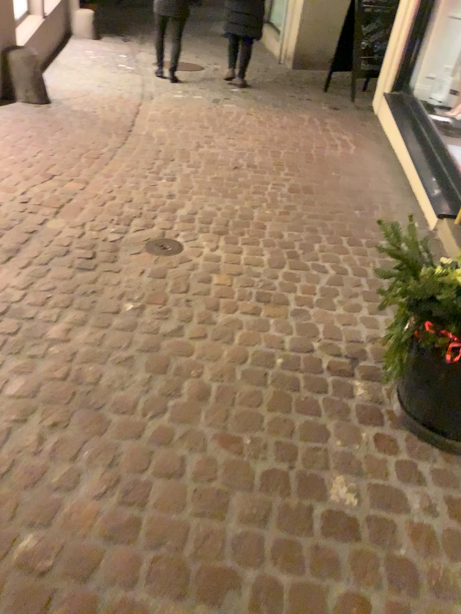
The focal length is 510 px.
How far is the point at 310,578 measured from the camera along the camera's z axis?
124 centimetres

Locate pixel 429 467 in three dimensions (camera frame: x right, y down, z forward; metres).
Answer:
(0.62, 0.52, 1.58)

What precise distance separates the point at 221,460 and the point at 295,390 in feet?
1.41

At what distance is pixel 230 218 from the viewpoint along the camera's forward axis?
120 inches

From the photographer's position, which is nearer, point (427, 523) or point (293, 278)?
point (427, 523)

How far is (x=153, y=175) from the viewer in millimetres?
3555

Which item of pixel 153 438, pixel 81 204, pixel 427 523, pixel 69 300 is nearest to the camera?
pixel 427 523

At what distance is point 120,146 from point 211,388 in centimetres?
284

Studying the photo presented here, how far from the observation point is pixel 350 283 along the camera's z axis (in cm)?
252

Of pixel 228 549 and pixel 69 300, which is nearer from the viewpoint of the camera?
pixel 228 549

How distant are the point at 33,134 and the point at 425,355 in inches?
139

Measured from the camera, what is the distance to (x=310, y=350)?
6.65 ft

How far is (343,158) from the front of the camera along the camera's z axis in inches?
170

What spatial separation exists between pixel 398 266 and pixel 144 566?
1.11 meters

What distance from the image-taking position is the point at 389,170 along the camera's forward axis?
163 inches

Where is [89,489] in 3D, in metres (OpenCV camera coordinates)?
(-0.38, 0.51, 1.38)

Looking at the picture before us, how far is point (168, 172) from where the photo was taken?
3.62 m

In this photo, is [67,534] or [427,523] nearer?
[67,534]

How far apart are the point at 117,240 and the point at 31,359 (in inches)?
40.4

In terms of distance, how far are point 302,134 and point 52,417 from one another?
399cm

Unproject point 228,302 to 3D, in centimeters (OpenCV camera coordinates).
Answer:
(-1, 1, 226)

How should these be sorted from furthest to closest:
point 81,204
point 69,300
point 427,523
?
point 81,204 > point 69,300 > point 427,523

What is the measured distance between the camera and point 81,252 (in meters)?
2.52
